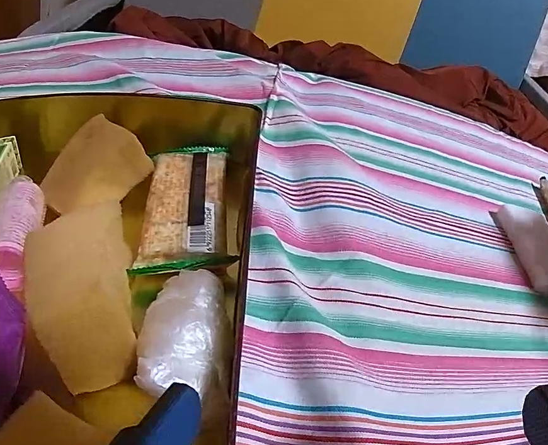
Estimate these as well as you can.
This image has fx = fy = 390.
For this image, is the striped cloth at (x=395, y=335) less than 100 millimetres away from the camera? No.
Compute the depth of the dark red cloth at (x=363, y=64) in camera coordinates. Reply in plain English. The dark red cloth at (x=363, y=64) sits about 483 millimetres away.
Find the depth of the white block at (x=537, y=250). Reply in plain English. That's 281 millimetres.
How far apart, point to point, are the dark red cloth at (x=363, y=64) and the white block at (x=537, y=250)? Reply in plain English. Roughly 332 millimetres.
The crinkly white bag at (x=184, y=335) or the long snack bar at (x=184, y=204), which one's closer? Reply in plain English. The crinkly white bag is in front.
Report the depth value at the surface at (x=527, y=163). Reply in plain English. About 435 millimetres from the camera.
